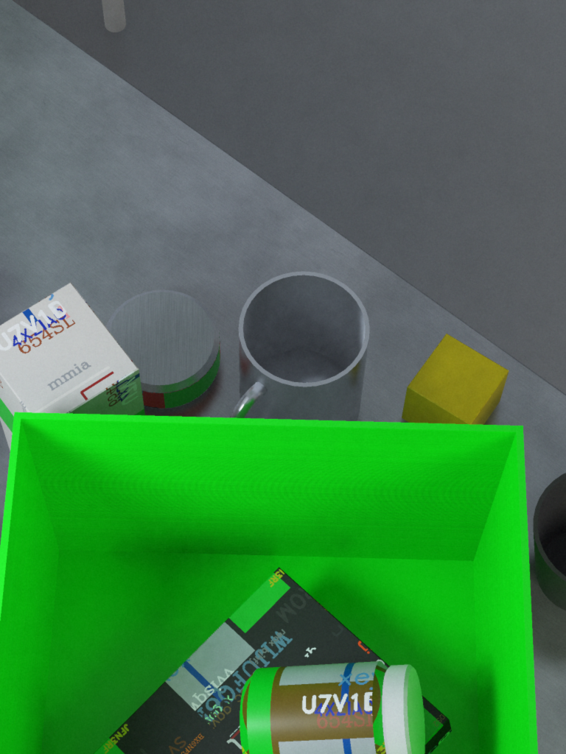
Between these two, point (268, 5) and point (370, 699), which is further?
point (268, 5)

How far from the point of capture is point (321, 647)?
1.089 meters

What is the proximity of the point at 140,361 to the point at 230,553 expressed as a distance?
154 millimetres

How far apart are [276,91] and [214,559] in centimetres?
111.8

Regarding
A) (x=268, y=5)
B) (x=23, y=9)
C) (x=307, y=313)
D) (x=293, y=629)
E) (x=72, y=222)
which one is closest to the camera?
(x=293, y=629)

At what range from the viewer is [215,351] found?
4.016ft

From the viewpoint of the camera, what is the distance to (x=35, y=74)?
4.503 feet

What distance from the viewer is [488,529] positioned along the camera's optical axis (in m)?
1.105

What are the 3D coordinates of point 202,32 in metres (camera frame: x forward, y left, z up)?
(2.224, 0.107, 0.455)

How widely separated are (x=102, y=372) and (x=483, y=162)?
1189mm

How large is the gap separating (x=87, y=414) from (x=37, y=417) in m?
0.029

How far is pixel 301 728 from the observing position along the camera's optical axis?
0.991 metres

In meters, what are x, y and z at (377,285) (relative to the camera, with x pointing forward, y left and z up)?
(1.288, -0.072, 0.070)

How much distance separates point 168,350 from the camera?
1221mm

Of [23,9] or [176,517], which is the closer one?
[176,517]

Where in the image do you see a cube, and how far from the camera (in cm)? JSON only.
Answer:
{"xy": [455, 386], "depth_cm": 119.2}

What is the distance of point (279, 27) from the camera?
223.0 centimetres

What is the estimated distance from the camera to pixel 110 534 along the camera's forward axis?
45.49 inches
